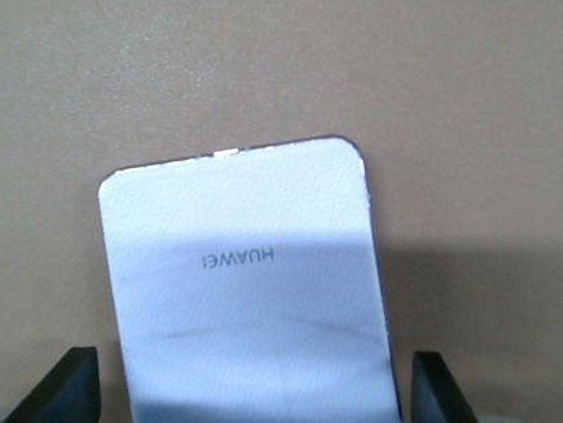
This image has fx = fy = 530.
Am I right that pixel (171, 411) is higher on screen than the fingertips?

no

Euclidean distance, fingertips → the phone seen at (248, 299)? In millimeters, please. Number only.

37

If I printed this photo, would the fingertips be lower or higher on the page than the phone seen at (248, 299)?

lower

